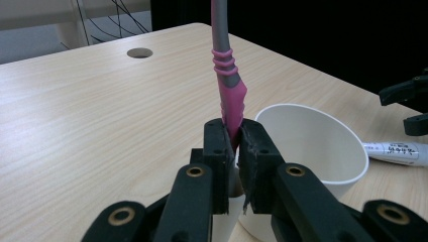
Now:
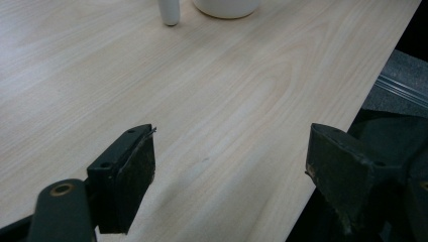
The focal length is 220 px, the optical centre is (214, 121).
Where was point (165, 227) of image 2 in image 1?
out of view
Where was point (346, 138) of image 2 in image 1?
on the gripper
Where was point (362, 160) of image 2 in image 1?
on the gripper
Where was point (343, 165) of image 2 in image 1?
on the gripper
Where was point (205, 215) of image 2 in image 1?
out of view
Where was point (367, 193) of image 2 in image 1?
on the gripper
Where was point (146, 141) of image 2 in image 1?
on the gripper
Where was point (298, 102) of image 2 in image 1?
out of view
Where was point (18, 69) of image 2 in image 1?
out of view
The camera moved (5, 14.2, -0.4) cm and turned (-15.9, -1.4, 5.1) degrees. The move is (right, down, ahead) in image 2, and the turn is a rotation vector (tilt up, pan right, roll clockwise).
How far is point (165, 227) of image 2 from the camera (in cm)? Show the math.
In image 1: out of view, so can't triangulate
Estimated depth ≈ 11.0 cm
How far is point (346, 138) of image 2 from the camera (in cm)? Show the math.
In image 1: it moves with the camera, so can't triangulate
Estimated depth ≈ 8.0 cm
